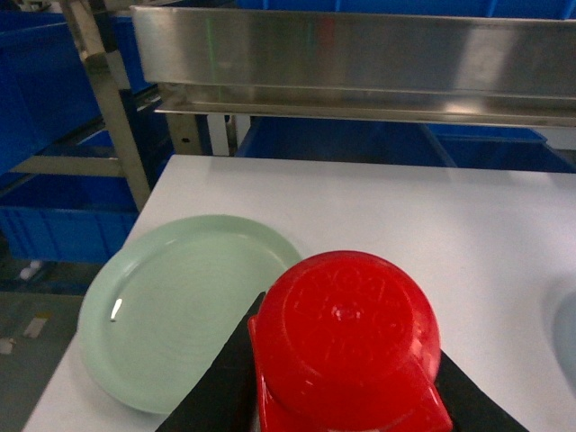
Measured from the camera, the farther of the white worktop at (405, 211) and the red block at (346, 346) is the white worktop.
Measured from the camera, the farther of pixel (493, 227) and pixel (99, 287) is pixel (493, 227).
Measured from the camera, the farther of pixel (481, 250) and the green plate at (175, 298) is pixel (481, 250).
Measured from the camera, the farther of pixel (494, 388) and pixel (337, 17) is pixel (337, 17).
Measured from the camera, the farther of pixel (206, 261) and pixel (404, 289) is pixel (206, 261).
